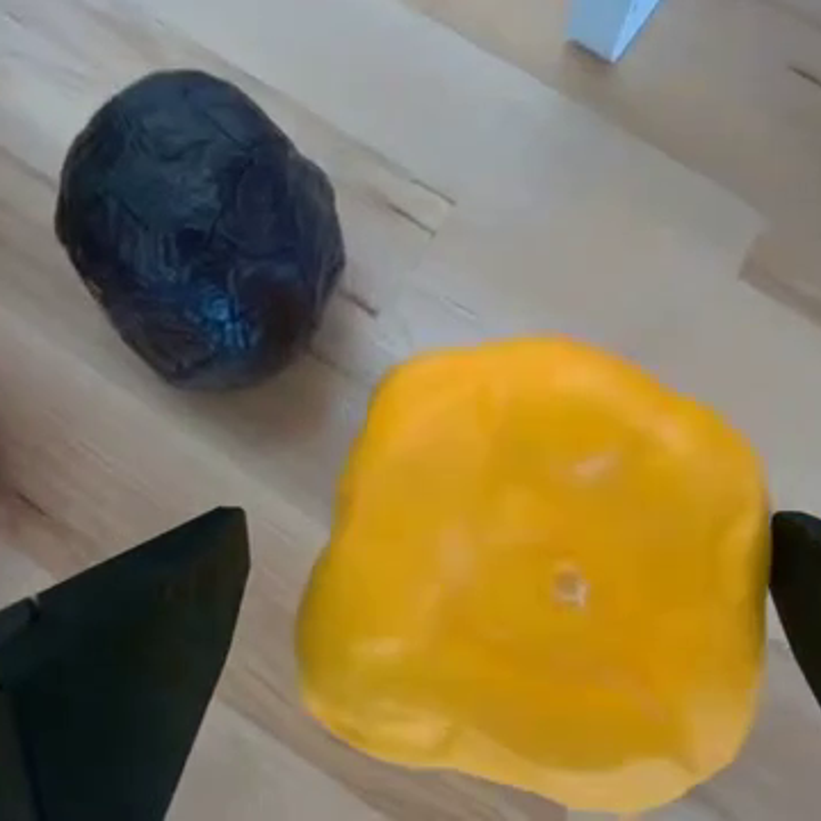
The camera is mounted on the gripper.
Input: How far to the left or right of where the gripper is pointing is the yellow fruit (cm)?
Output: Right: 0.3 cm.
